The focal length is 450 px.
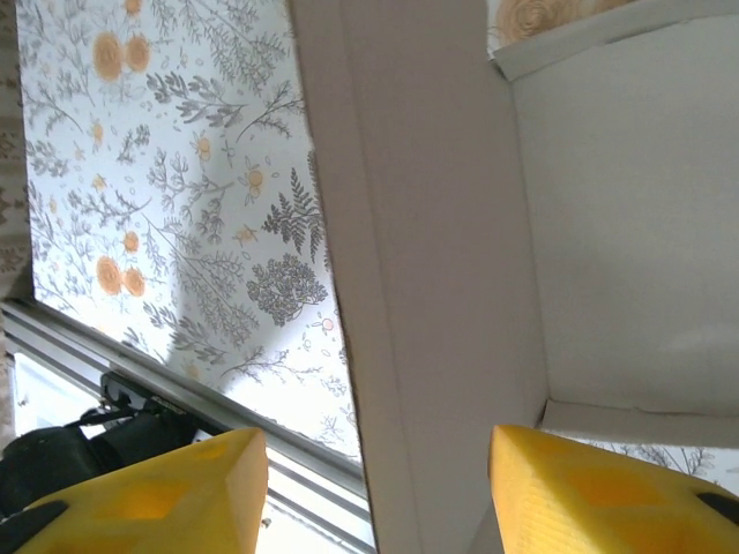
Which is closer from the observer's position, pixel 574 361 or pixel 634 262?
pixel 634 262

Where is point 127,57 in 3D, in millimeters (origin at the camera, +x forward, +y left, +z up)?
(380, 209, 187)

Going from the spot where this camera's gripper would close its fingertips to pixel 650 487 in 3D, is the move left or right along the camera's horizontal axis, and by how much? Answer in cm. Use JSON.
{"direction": "right", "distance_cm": 4.0}

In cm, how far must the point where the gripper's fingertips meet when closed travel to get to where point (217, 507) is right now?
3.6

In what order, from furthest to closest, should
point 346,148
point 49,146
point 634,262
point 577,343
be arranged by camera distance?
point 49,146 > point 577,343 > point 634,262 > point 346,148

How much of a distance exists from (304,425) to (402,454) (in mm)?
259

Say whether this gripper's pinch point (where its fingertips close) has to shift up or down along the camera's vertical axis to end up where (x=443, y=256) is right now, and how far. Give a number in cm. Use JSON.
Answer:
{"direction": "up", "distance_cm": 4.2}

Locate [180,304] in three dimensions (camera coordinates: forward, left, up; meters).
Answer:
(0.406, 0.174, -0.025)

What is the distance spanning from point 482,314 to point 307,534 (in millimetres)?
310

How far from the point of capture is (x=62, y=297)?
1.638ft

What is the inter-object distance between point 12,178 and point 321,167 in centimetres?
62.4

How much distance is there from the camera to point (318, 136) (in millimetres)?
100

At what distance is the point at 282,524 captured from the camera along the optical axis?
398mm

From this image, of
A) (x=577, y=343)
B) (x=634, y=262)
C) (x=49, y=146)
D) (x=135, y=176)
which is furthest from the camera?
(x=49, y=146)

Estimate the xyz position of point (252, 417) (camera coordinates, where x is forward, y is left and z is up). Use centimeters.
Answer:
(38.8, 10.4, -12.1)

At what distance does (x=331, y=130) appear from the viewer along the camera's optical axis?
0.104 m

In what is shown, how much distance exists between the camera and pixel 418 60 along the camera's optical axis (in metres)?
0.147

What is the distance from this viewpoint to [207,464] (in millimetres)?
74

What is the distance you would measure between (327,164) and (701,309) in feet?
0.705

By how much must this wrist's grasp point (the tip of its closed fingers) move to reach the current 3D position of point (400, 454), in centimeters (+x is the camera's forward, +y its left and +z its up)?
(2.7, -0.6, -1.2)

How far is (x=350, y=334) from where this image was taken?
10.4cm

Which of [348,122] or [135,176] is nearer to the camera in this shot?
[348,122]

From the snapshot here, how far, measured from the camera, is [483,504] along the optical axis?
0.563 ft

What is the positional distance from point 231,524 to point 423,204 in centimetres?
10.1

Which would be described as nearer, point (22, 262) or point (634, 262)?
point (634, 262)

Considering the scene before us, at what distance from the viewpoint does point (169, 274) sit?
1.329ft

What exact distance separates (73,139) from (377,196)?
0.448 meters
